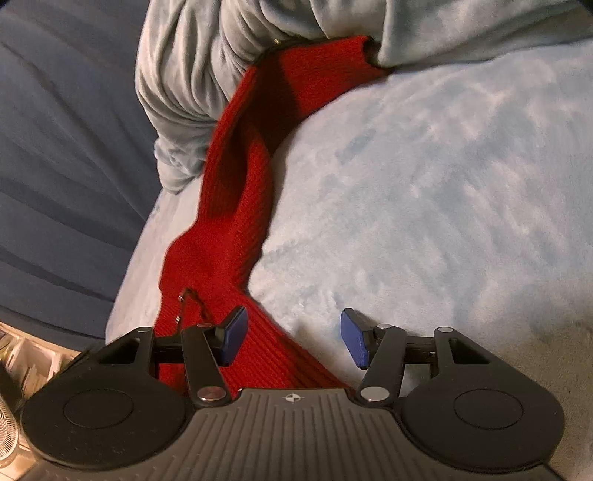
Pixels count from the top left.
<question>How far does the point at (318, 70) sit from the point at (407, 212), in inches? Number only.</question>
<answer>7.4</answer>
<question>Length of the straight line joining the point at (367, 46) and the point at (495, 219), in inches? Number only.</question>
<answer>7.4</answer>
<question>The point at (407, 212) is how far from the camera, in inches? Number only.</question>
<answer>6.0</answer>
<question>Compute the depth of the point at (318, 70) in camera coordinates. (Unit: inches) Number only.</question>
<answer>9.5</answer>
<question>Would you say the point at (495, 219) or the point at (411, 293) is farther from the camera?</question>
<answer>point at (411, 293)</answer>
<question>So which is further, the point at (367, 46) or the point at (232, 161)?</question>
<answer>point at (232, 161)</answer>
